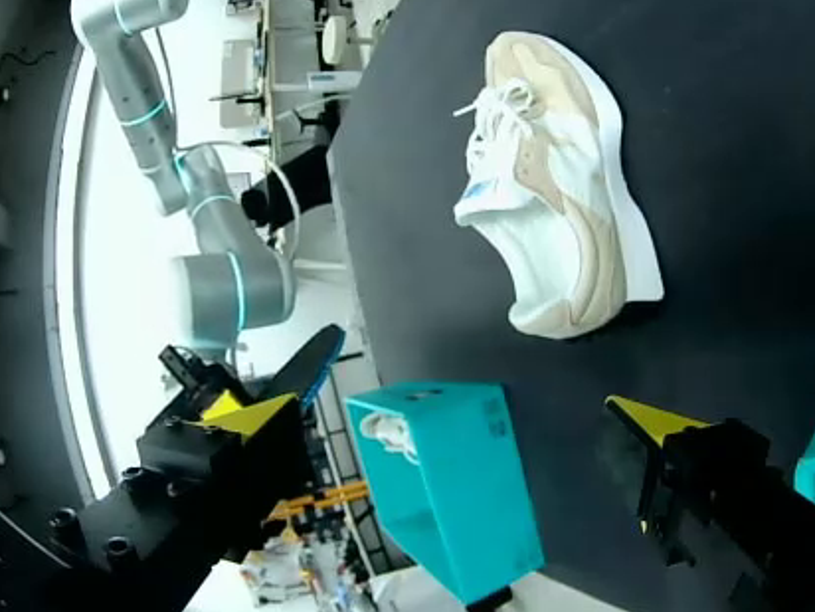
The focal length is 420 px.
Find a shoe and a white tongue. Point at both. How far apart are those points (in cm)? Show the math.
Shoe: at (546, 197), depth: about 28.2 cm
White tongue: at (493, 195), depth: about 28.6 cm
Difference in the image plane: about 3.7 cm
Depth difference = 28.6 - 28.2 = 0.4 cm
Straight-line distance = sqrt(difference in the image plane^2 + depth difference^2) = sqrt(3.7^2 + 0.4^2) = 3.7 cm
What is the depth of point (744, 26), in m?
0.209
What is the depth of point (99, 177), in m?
2.568
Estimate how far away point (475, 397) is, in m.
0.509
